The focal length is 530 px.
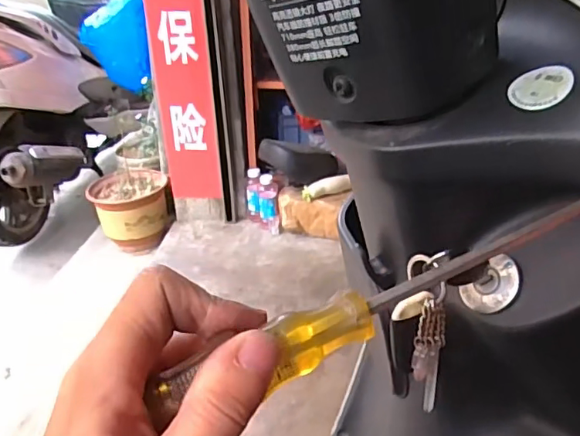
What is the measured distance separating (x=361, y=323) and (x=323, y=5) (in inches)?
5.86

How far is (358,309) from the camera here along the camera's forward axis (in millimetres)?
202

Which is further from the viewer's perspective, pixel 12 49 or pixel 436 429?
pixel 12 49

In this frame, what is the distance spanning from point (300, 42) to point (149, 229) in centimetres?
187.4

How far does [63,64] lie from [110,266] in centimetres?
90.0

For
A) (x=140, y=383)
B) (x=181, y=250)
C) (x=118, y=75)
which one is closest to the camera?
(x=140, y=383)

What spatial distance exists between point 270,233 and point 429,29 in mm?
1719

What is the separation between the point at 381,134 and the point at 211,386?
176 mm

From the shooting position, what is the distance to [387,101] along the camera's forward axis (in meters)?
0.275

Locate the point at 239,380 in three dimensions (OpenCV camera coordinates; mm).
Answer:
(-17, 54, 175)

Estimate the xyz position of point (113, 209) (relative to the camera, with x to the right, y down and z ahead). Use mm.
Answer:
(-653, -32, 1970)

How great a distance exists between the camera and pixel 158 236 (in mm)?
2120

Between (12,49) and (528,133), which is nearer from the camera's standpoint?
(528,133)

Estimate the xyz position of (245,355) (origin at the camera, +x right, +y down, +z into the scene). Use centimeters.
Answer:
(-1.5, 4.7, 17.9)

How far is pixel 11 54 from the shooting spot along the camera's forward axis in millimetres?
2001

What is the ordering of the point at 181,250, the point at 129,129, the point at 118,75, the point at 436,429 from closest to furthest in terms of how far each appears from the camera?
the point at 436,429 → the point at 181,250 → the point at 118,75 → the point at 129,129

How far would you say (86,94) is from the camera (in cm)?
252.4

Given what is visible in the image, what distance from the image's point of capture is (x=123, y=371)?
6.93 inches

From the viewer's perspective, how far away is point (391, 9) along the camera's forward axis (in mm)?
245

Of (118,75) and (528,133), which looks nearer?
(528,133)

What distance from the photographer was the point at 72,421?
0.166m

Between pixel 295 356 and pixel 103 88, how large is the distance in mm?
2733

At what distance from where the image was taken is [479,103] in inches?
10.91
